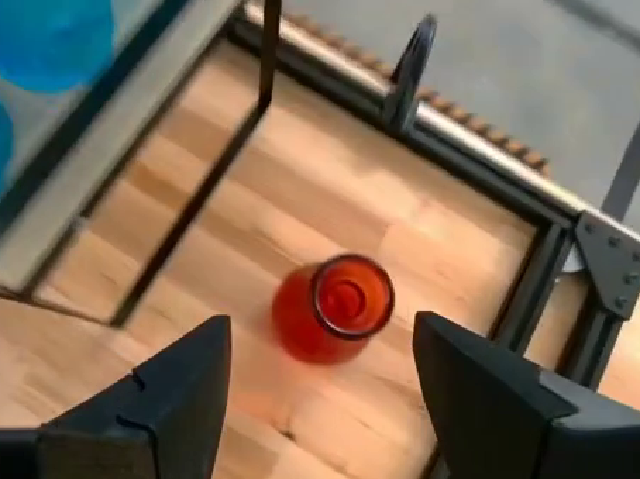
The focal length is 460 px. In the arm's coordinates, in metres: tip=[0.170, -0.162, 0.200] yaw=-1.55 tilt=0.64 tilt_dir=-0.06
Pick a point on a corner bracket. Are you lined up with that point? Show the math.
Corner bracket: pixel (611, 268)
Where the gripper would land if it went straight down: (280, 366)
Error right in the picture: about 0.240 m
Error up in the picture: about 0.069 m
Picture right, in the arm's axes = (cos(yaw), sin(yaw)) = (cos(-1.55), sin(-1.55)) = (0.021, -1.000)
Picture up, in the arm's axes = (-sin(yaw), cos(yaw)) = (1.000, 0.021)
Move = error right * picture right + error up * picture up = 0.240 * (0.021, -1.000) + 0.069 * (1.000, 0.021) = (0.074, -0.239) m
New position = tip + move = (0.170, -0.162) + (0.074, -0.239) = (0.244, -0.401) m
Distance to move = sqrt(0.074^2 + (-0.239)^2) = 0.250 m
Lined up (within 0.02 m)? 0.250 >= 0.02, so no
